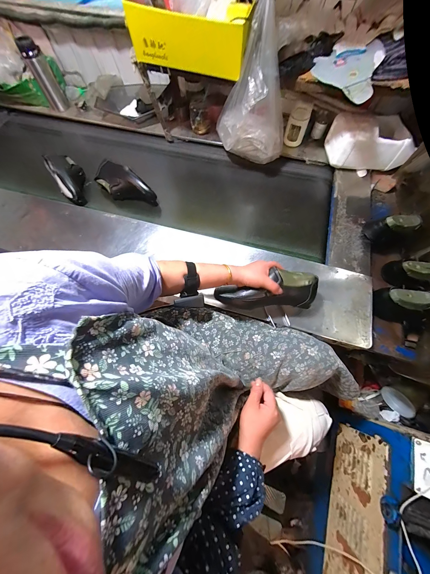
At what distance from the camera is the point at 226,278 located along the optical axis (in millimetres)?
512

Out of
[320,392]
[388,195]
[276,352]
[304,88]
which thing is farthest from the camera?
[320,392]

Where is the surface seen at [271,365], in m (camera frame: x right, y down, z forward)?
(0.138, 0.192, 0.528)

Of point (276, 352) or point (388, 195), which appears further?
point (388, 195)

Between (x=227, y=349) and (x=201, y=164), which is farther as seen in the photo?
(x=201, y=164)

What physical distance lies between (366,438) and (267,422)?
24.55 inches

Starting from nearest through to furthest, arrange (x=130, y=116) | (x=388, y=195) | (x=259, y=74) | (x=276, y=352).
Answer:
(x=276, y=352), (x=259, y=74), (x=388, y=195), (x=130, y=116)

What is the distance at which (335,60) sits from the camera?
62.6 cm

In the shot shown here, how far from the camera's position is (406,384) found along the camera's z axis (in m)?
0.825

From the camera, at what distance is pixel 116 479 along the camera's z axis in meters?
0.167

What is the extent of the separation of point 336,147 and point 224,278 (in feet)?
2.410

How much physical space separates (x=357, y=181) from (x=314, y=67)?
41.6 cm

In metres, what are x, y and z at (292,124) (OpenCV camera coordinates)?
(0.309, -0.651, 0.863)

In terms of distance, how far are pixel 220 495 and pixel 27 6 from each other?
1.676 meters

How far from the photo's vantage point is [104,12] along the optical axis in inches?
31.14

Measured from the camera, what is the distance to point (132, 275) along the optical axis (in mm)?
337

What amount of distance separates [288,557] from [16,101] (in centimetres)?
246.0

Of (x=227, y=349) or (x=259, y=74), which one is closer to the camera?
(x=227, y=349)

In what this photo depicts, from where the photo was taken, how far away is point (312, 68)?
25.48 inches

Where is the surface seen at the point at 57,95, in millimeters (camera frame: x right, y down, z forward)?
(-734, -890, 999)

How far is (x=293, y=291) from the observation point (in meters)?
0.558

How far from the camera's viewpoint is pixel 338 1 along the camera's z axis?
660 millimetres

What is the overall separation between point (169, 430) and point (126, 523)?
2.94 inches
